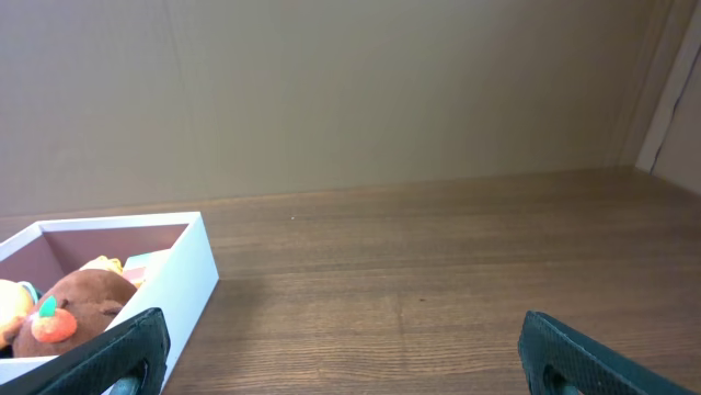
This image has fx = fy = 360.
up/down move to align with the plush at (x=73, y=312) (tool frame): down by 14 cm
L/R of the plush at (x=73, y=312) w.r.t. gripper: left
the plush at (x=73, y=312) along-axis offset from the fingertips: 15 cm
